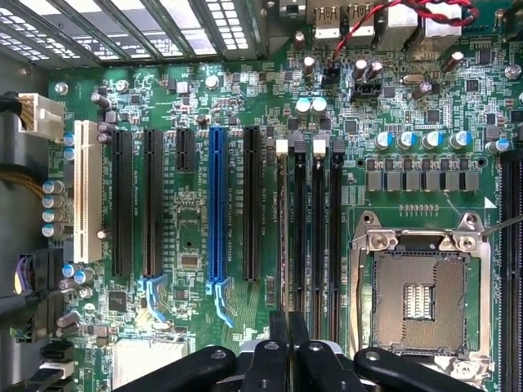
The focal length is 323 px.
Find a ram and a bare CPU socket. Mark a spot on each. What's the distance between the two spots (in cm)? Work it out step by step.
Ram: at (282, 227), depth ≈ 18.9 cm
Bare CPU socket: at (421, 285), depth ≈ 18.3 cm
Difference across the image ≈ 8.6 cm
Depth difference = 18.9 - 18.3 = 0.6 cm
Distance = sqrt(difference across the image^2 + depth difference^2) = sqrt(8.6^2 + 0.6^2) = 8.6 cm
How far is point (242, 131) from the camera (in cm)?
19.6
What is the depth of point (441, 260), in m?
0.18
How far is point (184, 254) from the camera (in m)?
0.20
